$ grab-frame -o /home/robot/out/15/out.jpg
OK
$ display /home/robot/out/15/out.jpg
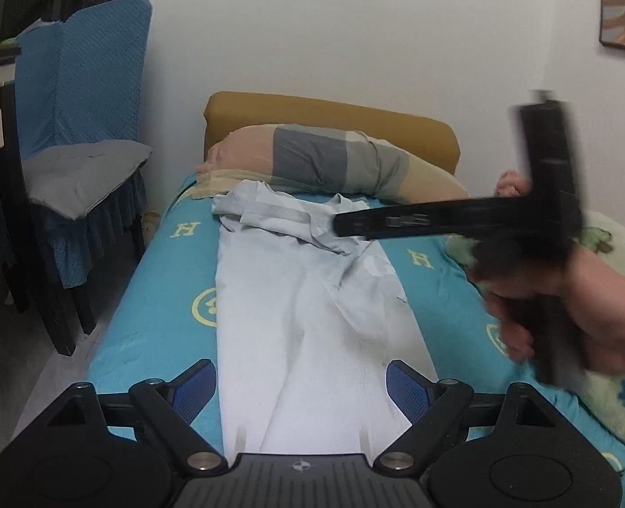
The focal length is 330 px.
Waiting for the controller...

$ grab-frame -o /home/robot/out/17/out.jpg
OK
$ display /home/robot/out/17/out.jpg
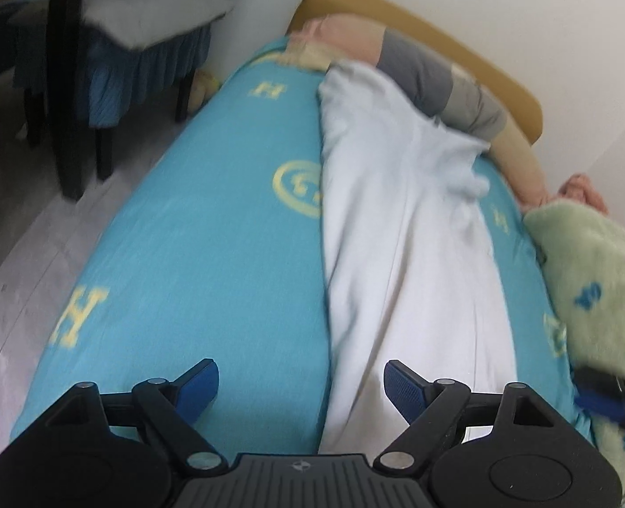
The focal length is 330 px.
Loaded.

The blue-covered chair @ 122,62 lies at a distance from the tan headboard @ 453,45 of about 33.0 in.
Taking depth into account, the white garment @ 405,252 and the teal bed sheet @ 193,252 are 6.4 in apart.
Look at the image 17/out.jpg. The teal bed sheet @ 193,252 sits 8.5 in from the camera.
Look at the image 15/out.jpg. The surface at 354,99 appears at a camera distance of 39.9 in.
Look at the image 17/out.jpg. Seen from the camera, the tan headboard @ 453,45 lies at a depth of 29.2 in.
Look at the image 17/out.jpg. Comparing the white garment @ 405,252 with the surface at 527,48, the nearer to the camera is the white garment @ 405,252.
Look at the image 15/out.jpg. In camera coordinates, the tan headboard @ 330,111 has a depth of 37.0 in.
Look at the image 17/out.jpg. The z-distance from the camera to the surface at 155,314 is 7.1 in.
